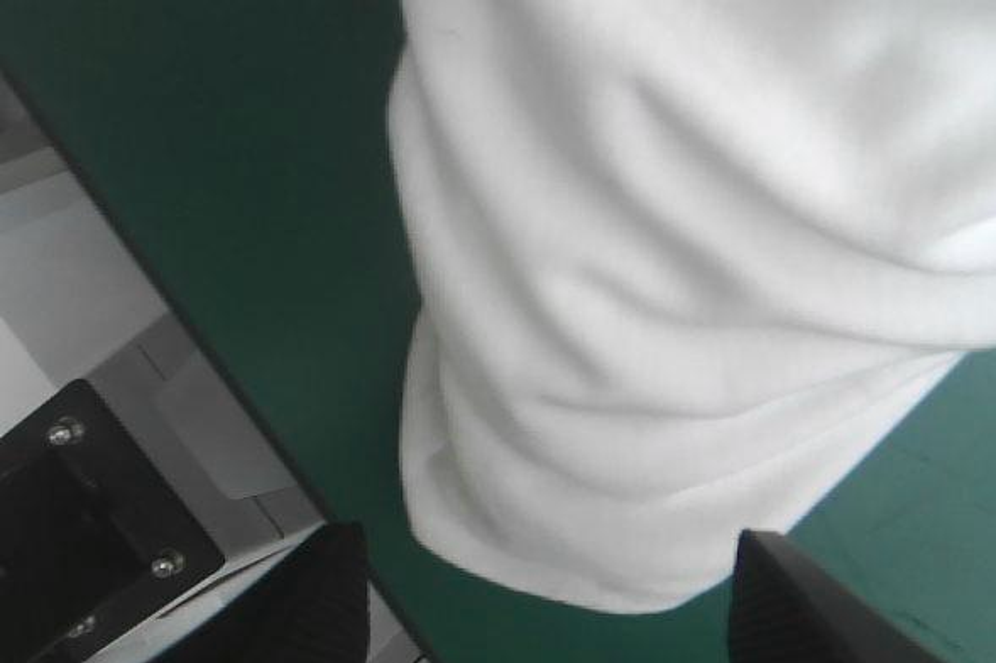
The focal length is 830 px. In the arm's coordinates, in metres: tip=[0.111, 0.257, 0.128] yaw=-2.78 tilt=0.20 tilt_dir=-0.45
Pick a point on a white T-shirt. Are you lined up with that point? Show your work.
White T-shirt: pixel (716, 229)
Spot straight below the gripper: (567, 518)
Offset right in the image ≈ 0.021 m
Offset up in the image ≈ 0.052 m
Image right, in the arm's axes = (cos(yaw), sin(yaw)) = (cos(-2.78), sin(-2.78)) = (-0.935, -0.354)
Image up, in the arm's axes = (-sin(yaw), cos(yaw)) = (0.354, -0.935)
Move = offset right × image right + offset up × image up = 0.021 × (-0.935, -0.354) + 0.052 × (0.354, -0.935) = (-0.001, -0.056) m
Target = tip + move = (0.111, 0.257) + (-0.001, -0.056) = (0.110, 0.201) m
Length of the move = √((-0.001)² + (-0.056)²) = 0.056 m
Lined up (within 0.02 m)? 0.056 ≥ 0.02, so no
